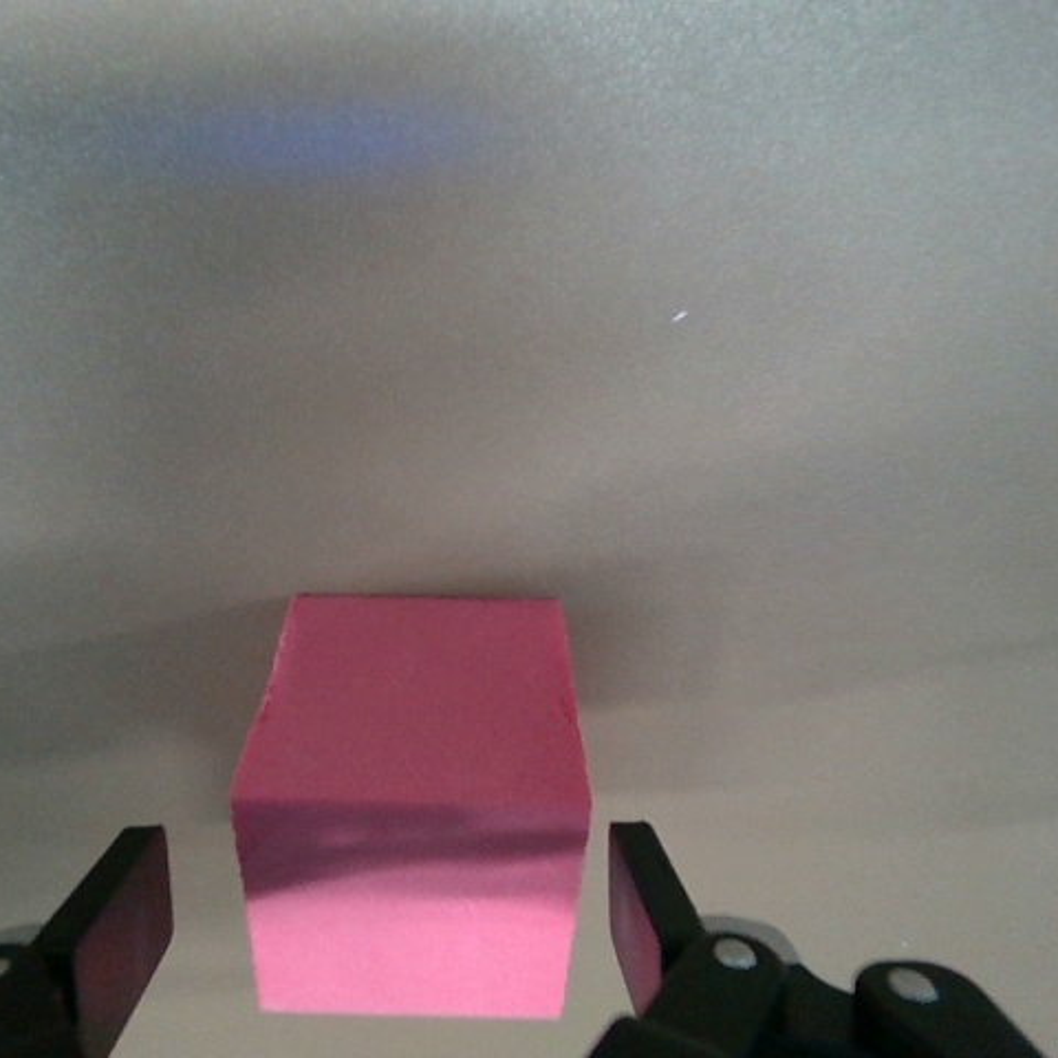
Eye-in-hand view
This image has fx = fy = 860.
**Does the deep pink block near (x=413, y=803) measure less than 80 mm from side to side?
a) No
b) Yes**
b

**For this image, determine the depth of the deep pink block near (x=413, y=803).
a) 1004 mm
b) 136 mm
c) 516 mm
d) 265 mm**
b

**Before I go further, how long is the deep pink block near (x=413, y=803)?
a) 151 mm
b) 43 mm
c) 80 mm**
c

